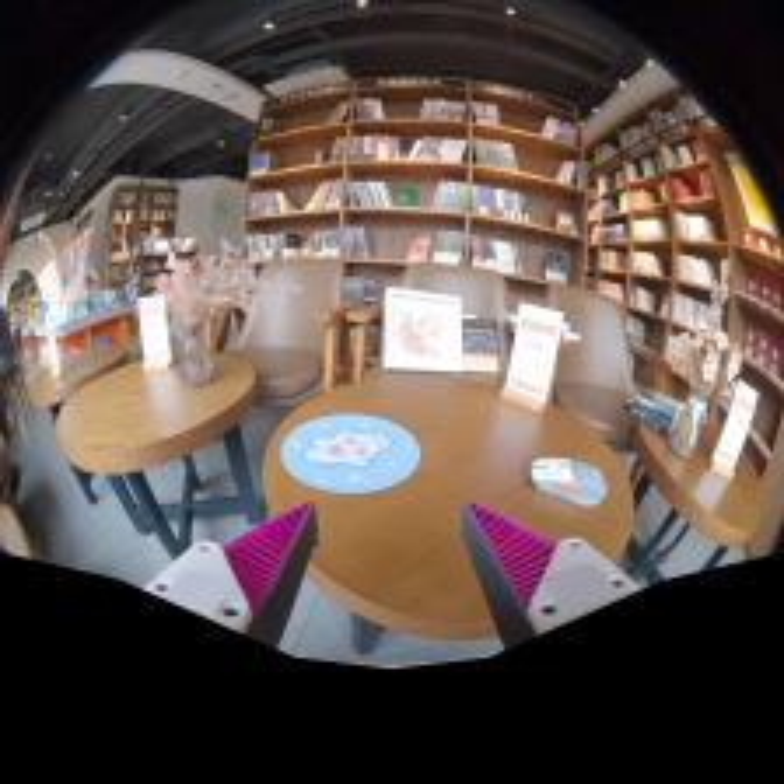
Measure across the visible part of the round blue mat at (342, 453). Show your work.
Physical size: about 20.2 cm
Endpoints: (281, 453), (418, 453)
Size in pixels = 418 - 281 = 137 px
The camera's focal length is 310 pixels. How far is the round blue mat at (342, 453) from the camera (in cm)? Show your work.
Distance = focal length * physical size / size in pixels = 310 * 20.2 / 137 = 45.7 cm
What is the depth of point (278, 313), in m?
1.289
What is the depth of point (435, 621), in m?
0.208
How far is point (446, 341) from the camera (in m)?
1.097
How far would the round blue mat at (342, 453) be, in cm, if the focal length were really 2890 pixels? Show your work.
Distance = focal length * physical size / size in pixels = 2890 * 20.2 / 137 = 426.1 cm
